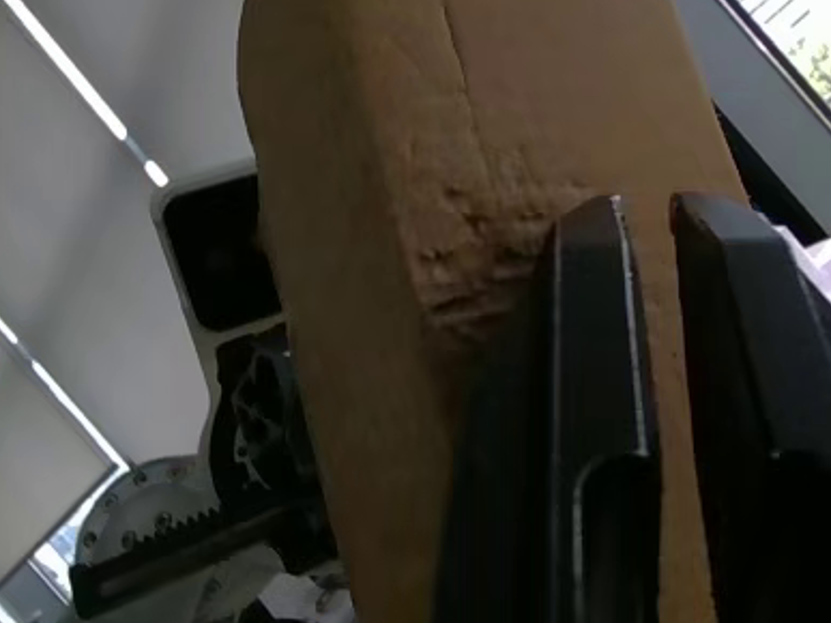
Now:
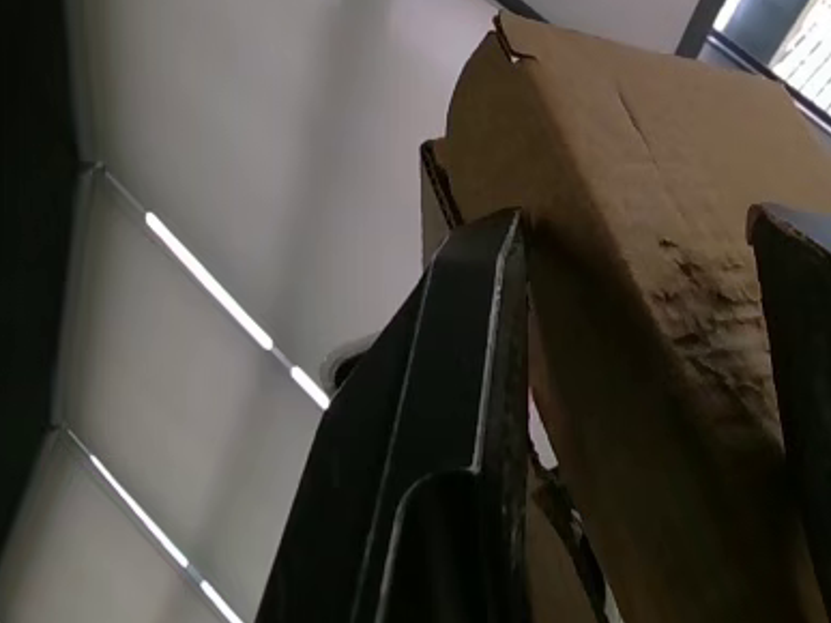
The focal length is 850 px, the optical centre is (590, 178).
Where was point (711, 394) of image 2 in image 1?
on the gripper
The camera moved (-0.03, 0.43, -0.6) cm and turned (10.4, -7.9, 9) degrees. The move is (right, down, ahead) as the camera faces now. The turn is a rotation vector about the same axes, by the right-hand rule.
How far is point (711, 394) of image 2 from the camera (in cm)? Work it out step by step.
Same point in image 1: it moves with the camera, so can't triangulate
Estimated depth ≈ 8.8 cm
